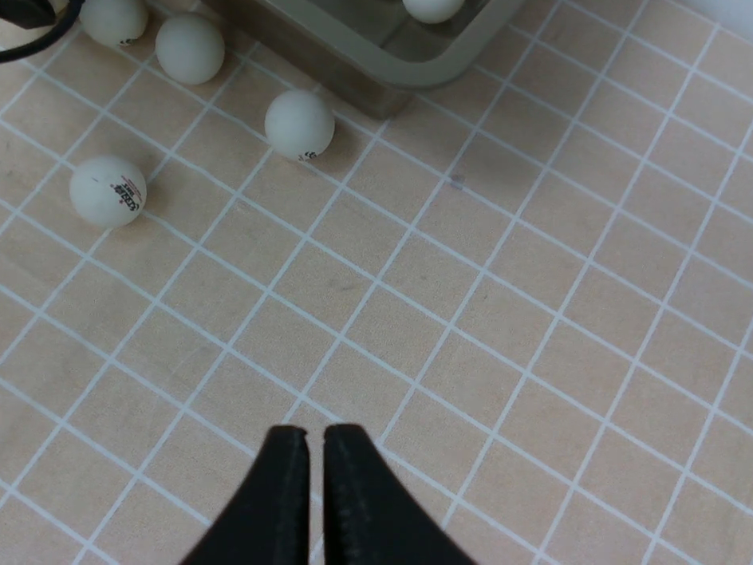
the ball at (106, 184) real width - 3.9 cm
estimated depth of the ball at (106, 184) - 37.7 cm
